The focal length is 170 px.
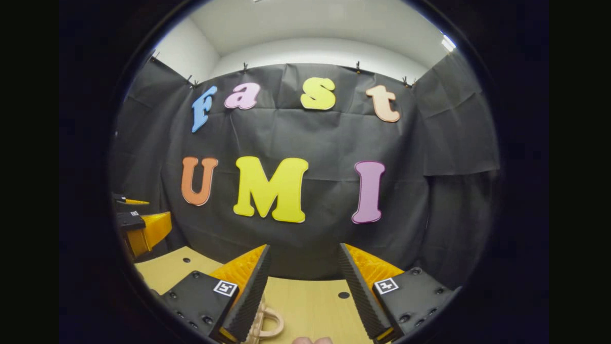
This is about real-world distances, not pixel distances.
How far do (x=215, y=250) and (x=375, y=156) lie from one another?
1.053 m

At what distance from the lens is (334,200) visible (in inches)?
27.23

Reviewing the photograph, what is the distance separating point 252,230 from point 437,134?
1.213m

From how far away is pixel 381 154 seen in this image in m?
0.728

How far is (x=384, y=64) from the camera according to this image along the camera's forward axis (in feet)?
3.079

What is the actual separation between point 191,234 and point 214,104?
1.002 meters

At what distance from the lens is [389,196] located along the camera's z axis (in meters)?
0.710

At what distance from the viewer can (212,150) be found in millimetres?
816

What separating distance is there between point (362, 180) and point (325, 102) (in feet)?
1.675

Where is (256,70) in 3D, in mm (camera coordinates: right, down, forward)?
(-344, -812, 865)

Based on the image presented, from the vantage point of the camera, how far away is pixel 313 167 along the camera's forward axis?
733 millimetres

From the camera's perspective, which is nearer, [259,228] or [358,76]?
[259,228]

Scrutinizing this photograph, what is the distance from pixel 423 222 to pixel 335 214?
1.895 feet

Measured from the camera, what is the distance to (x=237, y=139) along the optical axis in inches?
30.98

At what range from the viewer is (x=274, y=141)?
76.7 cm

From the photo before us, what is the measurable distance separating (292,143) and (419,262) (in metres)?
1.140

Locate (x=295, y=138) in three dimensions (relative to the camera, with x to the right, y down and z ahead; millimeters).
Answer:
(-51, -188, 768)

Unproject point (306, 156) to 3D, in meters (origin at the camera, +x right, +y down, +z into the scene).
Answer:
(0.006, -0.084, 0.746)

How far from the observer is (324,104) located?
796 mm
